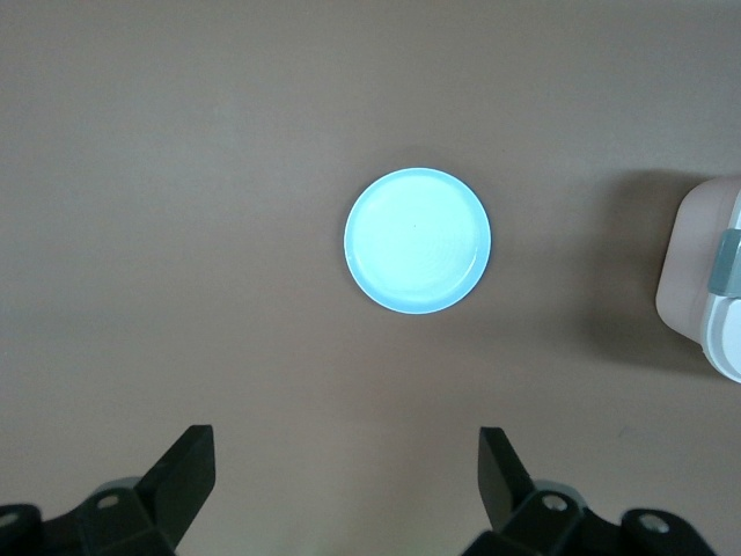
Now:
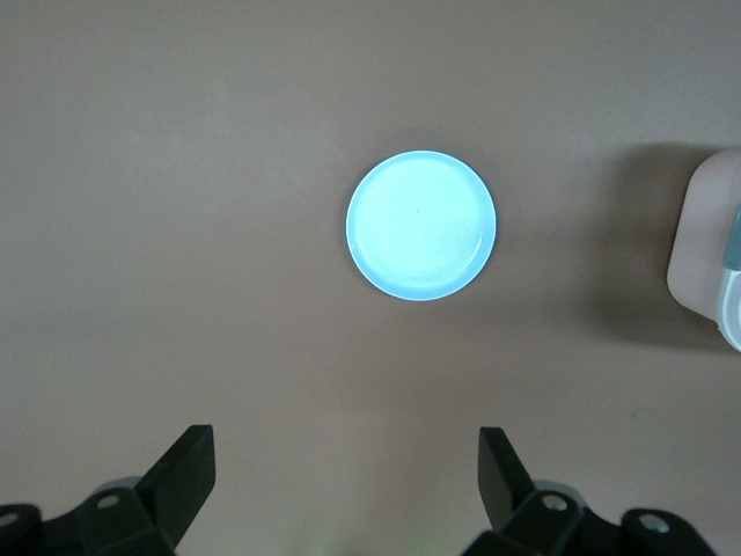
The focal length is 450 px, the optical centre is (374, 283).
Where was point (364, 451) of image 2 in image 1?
[353, 461]
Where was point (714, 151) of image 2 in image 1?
[704, 179]
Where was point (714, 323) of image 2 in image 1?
[700, 346]
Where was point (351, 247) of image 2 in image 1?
[348, 259]
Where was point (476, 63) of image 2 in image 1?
[476, 85]
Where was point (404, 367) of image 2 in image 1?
[396, 379]
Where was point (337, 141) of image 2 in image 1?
[339, 156]
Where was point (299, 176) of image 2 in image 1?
[300, 188]
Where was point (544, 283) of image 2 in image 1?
[536, 301]
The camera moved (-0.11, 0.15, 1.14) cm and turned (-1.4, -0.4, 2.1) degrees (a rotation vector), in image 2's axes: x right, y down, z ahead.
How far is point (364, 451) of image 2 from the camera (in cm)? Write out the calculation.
Match in image 1: (353, 461)
Lens distortion: small
With the camera's turn undone = (353, 461) rotated by (1.4, 0.4, -2.1) degrees = (363, 449)
Disparity in y = 449 − 451 = -2 px, too small to triangulate
Estimated depth ≈ 64.5 cm
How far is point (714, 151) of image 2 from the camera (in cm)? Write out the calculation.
Match in image 1: (704, 179)
Lens distortion: small
With the camera's turn undone = (704, 179) rotated by (1.4, 0.4, -2.1) degrees = (707, 155)
Disparity in x = 707 − 714 = -7 px, too small to triangulate
Estimated depth ≈ 54.5 cm
